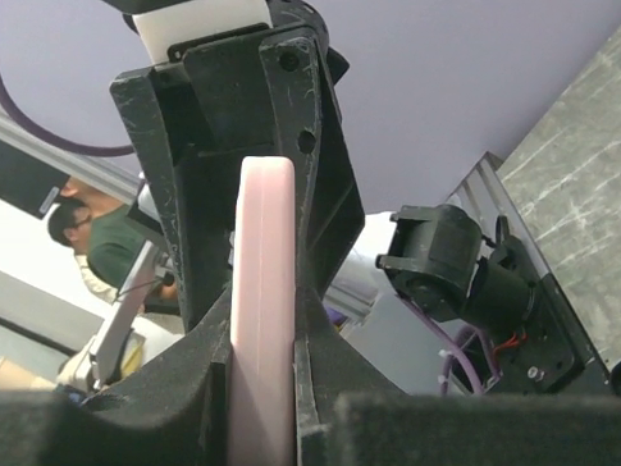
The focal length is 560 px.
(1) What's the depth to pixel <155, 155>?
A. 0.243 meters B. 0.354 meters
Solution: A
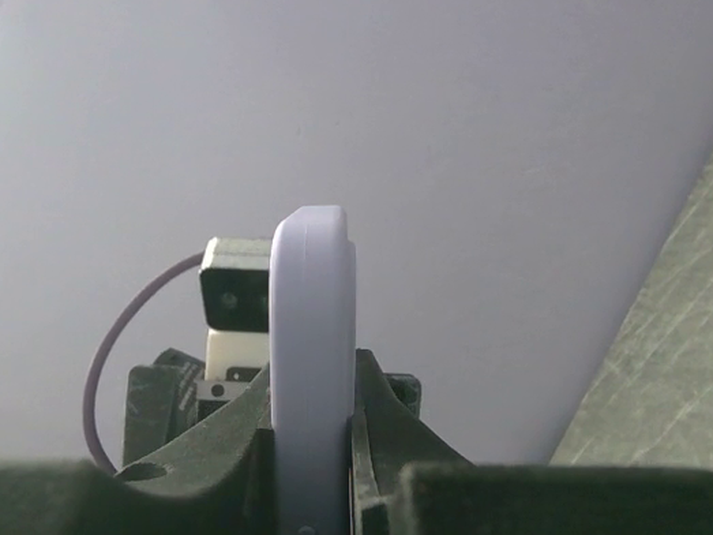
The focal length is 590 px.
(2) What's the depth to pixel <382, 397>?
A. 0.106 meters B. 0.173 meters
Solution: A
